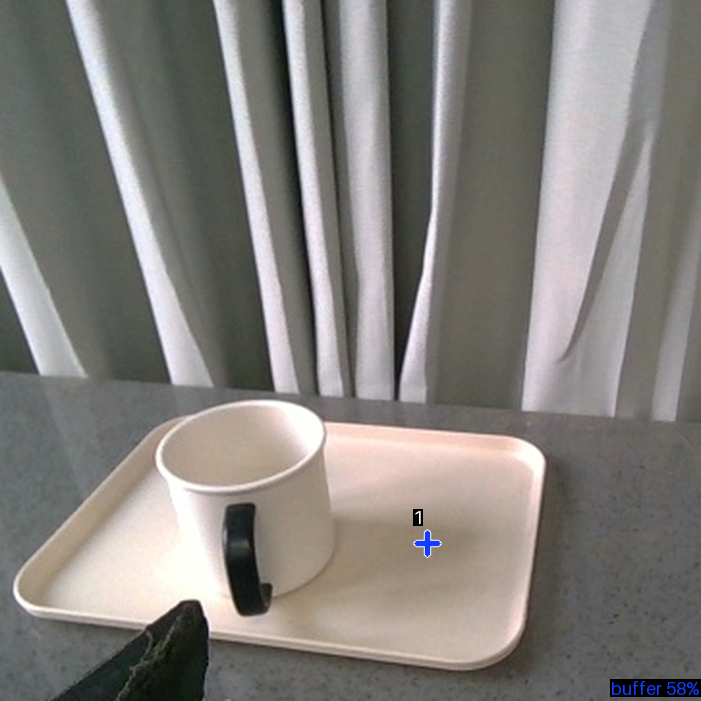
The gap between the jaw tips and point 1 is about 41 cm.
